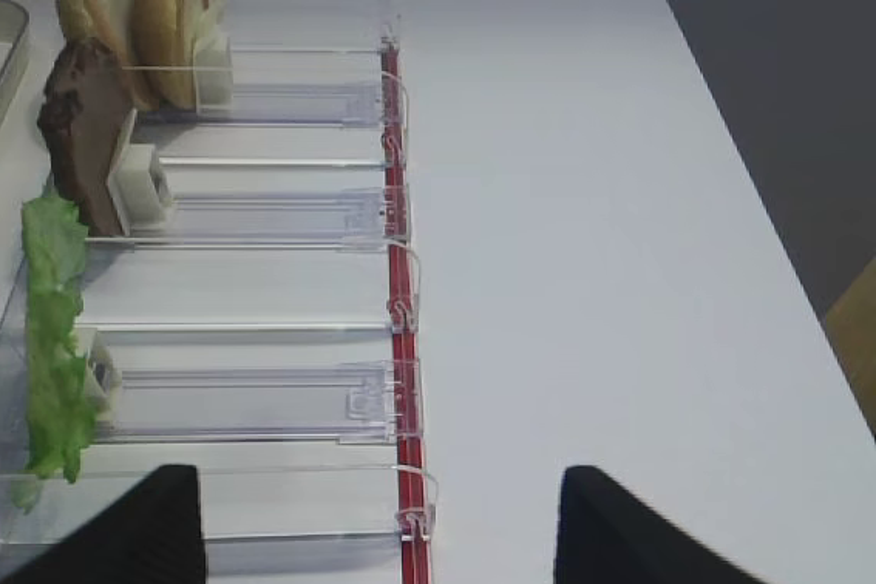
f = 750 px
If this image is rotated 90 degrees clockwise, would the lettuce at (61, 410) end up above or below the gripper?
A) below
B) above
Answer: B)
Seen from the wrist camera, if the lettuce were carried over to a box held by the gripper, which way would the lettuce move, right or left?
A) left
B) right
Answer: B)
